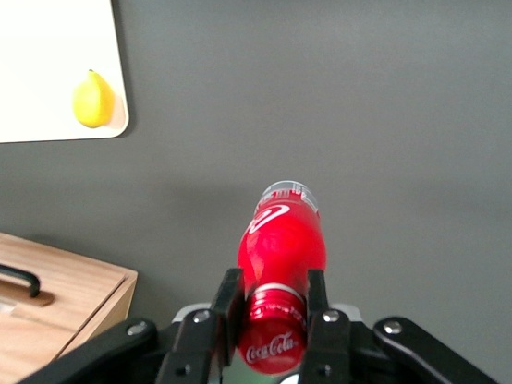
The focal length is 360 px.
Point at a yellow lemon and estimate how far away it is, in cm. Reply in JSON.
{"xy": [94, 94], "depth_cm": 51.5}
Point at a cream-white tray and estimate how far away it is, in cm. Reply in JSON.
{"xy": [53, 18], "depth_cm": 52.3}
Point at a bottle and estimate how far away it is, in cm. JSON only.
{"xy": [281, 246], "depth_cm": 17.5}
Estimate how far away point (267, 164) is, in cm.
58.9
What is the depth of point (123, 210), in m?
0.605
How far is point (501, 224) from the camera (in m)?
0.625
